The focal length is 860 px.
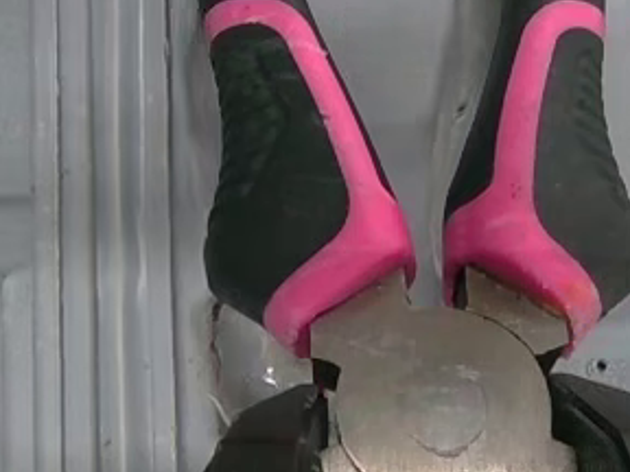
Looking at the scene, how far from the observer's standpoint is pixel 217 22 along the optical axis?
11.2cm

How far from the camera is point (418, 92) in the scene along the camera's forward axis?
0.454 feet

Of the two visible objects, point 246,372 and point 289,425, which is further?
point 246,372

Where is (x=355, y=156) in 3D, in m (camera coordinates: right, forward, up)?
(0.005, 0.098, 0.009)

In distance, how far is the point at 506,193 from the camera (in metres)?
0.093

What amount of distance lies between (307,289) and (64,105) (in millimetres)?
66

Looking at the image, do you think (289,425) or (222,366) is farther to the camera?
(222,366)

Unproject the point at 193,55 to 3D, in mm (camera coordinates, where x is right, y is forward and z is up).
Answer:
(-19, 138, 28)

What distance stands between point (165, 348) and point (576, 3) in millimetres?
74

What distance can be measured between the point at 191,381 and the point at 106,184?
0.109 ft

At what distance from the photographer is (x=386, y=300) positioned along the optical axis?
0.090 metres

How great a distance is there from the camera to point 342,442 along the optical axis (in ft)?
0.265

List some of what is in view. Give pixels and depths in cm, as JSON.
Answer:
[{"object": "black-and-pink pliers", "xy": [307, 175], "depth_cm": 9.7}]

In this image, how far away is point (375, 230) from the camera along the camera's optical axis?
0.305 ft

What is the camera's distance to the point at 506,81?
0.101 meters

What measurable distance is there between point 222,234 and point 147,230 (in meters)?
0.036

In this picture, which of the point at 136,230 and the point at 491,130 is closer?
the point at 491,130

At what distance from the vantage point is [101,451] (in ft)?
0.416
